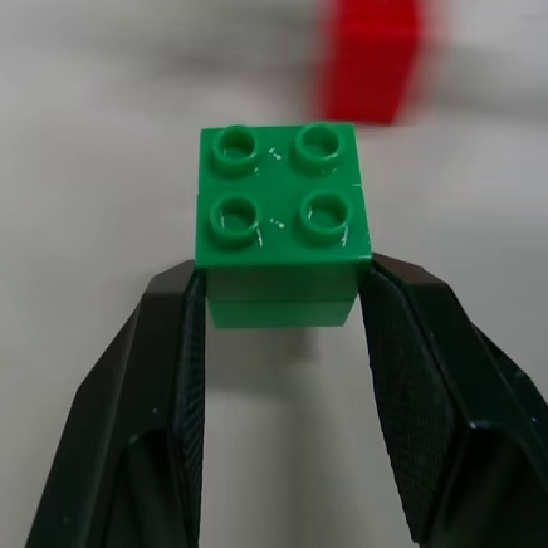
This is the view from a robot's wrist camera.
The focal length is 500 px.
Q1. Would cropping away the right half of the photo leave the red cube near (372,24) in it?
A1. no

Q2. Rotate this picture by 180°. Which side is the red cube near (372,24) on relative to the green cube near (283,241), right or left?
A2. left

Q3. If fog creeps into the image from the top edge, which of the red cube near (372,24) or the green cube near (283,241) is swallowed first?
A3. the red cube

